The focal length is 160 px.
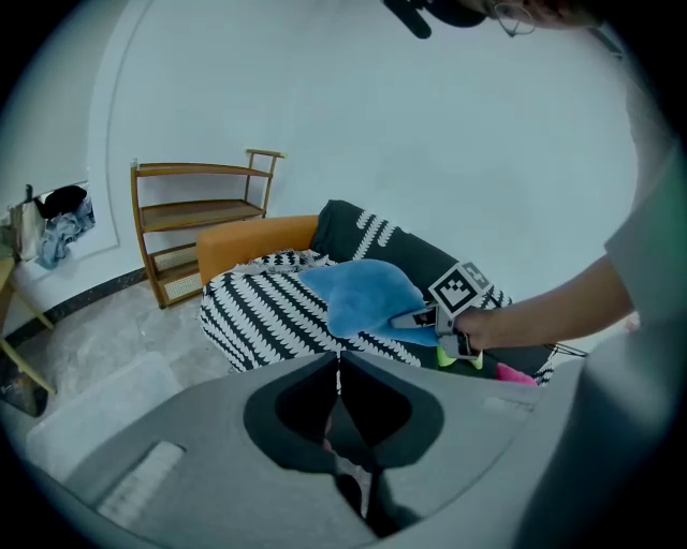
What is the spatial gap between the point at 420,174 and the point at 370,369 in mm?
794

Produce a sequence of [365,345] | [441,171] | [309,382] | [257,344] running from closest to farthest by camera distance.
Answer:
1. [309,382]
2. [257,344]
3. [365,345]
4. [441,171]

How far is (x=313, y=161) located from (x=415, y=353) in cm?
102.3

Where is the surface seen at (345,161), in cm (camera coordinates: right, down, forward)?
(1.7, -57.8, 72.3)

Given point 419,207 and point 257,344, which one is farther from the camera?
point 419,207

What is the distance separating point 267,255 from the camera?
0.573 meters

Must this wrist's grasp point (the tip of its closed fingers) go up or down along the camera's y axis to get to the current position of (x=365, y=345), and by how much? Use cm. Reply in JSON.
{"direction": "down", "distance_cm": 15.7}

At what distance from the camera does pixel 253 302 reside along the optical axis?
0.433m

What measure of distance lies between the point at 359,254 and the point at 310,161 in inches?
23.75

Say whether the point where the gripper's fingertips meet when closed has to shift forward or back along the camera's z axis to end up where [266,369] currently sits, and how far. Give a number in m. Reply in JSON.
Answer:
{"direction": "back", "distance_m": 0.035}

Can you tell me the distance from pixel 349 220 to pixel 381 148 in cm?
38.0

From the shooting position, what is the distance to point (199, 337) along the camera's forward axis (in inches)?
22.90

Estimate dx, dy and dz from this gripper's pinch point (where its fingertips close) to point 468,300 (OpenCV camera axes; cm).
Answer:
(17.9, -1.5, 9.1)

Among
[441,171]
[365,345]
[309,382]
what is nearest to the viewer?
[309,382]

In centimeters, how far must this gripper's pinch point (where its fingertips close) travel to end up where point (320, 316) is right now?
38.2

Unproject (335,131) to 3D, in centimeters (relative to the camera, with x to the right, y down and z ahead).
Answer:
(-3.3, -74.6, 67.5)

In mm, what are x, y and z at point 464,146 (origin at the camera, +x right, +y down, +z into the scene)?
(513, -540, 472)

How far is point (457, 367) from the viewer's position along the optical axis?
44.5 centimetres

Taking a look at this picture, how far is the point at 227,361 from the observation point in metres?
0.572

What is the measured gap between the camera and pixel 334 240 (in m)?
0.793

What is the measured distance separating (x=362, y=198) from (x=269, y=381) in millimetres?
829

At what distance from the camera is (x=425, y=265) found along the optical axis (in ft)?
2.101

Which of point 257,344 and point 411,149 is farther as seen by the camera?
point 411,149

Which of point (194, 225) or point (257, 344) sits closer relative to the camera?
point (257, 344)

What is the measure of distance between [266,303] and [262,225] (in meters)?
0.278

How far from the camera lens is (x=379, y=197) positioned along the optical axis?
723 mm

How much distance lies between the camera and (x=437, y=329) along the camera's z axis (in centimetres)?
24.3
